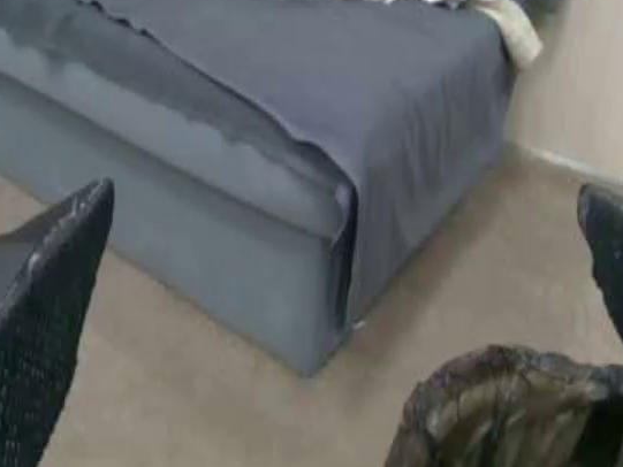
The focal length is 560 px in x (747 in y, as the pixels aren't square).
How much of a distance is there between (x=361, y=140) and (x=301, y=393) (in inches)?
10.50

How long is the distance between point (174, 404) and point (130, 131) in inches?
10.31

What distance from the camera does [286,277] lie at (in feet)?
2.151

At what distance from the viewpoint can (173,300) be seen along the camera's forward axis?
784 millimetres

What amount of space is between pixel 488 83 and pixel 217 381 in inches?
20.40

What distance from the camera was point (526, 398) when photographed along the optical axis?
0.369m

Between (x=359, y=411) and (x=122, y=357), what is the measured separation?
29.8cm

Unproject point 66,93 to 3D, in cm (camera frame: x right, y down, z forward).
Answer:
(-33.9, -14.5, 75.6)

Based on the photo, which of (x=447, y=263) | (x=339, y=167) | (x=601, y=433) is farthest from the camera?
(x=447, y=263)

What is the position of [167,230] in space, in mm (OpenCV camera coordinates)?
(-194, -3, 751)

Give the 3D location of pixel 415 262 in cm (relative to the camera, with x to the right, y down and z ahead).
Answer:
(16.3, 3.5, 91.2)

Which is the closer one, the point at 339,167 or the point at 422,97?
the point at 339,167

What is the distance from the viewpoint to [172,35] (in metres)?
0.667

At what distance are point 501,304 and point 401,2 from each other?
0.374 m

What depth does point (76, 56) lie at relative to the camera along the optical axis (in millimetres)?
724

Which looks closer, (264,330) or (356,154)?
(356,154)

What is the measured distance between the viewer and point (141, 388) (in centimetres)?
67.3

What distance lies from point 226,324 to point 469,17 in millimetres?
503

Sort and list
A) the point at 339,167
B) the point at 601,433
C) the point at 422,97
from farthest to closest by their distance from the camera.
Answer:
the point at 422,97
the point at 339,167
the point at 601,433

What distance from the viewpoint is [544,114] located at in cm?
118.3

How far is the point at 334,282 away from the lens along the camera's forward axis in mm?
601

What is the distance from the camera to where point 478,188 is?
1.091 meters

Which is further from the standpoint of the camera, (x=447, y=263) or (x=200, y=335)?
(x=447, y=263)
